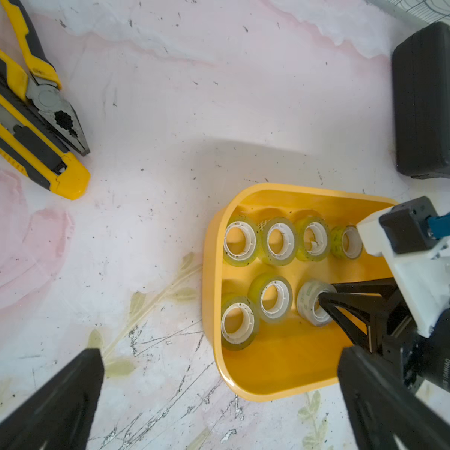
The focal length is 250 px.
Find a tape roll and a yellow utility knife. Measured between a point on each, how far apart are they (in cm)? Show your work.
Tape roll: at (272, 314), depth ~ 26.2 cm
Yellow utility knife: at (14, 102), depth ~ 18.4 cm
Gap across the image ~ 26.7 cm
Depth gap = 26.2 - 18.4 = 7.8 cm
Distance = sqrt(gap across the image**2 + depth gap**2) = sqrt(26.7**2 + 7.8**2) = 27.8 cm
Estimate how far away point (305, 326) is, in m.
0.296
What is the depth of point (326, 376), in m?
0.228
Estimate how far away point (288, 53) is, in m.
0.310
